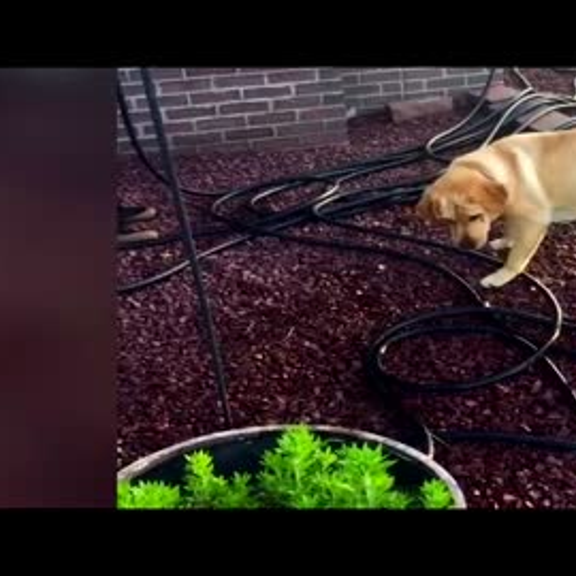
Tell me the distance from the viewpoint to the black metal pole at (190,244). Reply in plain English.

It's about 2.89 m away.

